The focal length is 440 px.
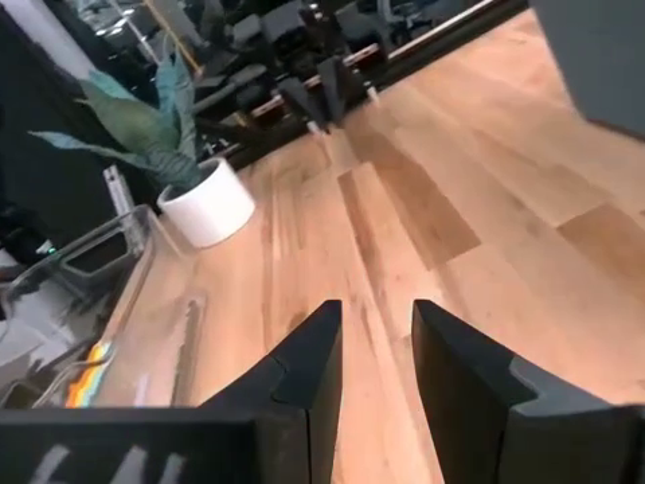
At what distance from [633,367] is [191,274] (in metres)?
0.43

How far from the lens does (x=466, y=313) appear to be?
271 mm

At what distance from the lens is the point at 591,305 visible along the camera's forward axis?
232mm

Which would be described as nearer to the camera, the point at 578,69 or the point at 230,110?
the point at 578,69

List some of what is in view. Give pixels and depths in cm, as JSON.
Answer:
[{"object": "potted plant", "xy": [172, 135], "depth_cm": 50.8}]

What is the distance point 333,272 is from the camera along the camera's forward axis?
376 millimetres

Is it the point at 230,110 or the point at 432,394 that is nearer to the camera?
the point at 432,394

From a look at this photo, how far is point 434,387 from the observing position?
0.282ft

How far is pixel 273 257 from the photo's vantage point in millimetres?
447

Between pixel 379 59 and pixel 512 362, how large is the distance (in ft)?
1.77

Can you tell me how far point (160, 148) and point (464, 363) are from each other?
493 mm

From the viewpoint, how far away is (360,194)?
1.512 feet

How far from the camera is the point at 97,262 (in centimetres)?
48.4

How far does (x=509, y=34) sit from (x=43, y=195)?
0.79 meters

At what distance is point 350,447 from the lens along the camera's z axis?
0.24m

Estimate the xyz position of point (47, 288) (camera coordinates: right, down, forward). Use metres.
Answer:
(-0.294, 0.050, 0.475)

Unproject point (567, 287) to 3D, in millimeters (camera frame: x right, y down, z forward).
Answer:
(144, 26, 249)

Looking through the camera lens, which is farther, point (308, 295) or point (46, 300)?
point (46, 300)
